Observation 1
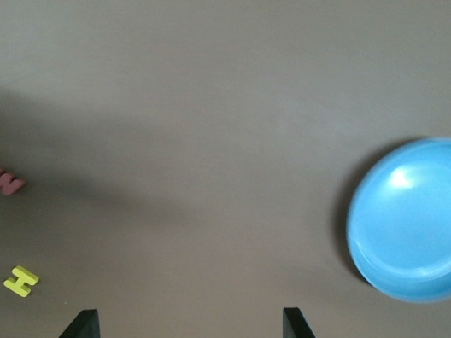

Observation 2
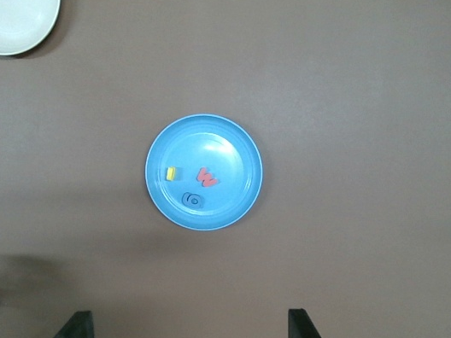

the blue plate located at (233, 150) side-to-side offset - 5 cm right
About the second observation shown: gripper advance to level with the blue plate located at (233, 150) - 42 cm
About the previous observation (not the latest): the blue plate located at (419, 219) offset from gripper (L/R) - 27 cm right
